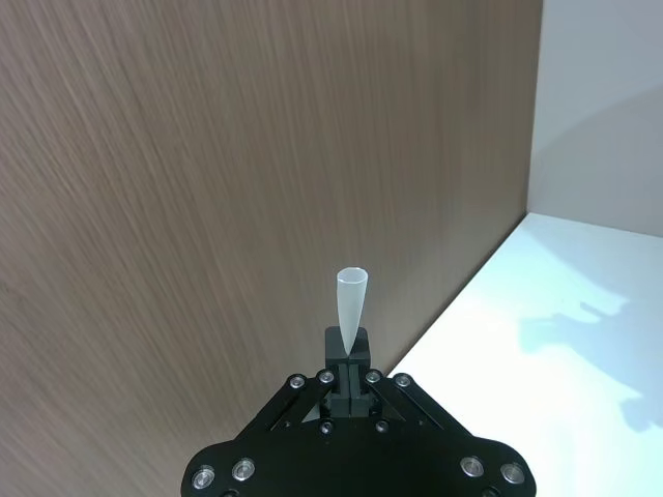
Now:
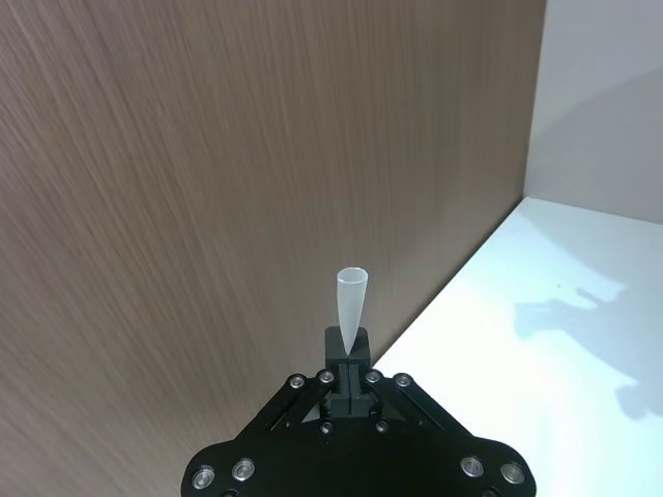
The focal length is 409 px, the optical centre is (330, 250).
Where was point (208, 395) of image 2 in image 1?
[224, 404]
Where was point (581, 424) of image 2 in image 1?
[585, 435]
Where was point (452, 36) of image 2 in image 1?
[451, 65]
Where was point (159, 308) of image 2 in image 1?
[180, 322]
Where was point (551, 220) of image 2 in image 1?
[555, 235]
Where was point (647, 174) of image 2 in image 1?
[648, 189]
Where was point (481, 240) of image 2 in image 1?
[486, 256]
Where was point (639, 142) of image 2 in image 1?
[639, 159]
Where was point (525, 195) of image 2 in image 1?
[529, 210]
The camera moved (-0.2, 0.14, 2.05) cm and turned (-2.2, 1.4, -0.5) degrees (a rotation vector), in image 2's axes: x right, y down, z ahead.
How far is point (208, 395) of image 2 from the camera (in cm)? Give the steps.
Match in image 1: (224, 404)
Lens distortion: small
Corrected for the turn = (224, 404) rotated by (2.2, -1.4, 0.5) degrees = (214, 386)
Disparity in y = 386 − 395 = -9 px, too small to triangulate
Depth ≈ 29.4 cm
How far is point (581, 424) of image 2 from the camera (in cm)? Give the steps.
Match in image 1: (585, 435)
Lens distortion: small
Corrected for the turn = (585, 435) rotated by (2.2, -1.4, 0.5) degrees = (566, 416)
Disparity in x = 566 − 581 = -15 px
Pixels from centre = 566 − 330 = 236 px
Depth = (focal length × move right − pixels from centre × move ahead) ÷ disparity = (409 × (-0.2) − 236 × 2.05) ÷ (-15) = (-81.8 − 483.8) ÷ (-15) = -565.6 ÷ (-15) = 37.7 cm
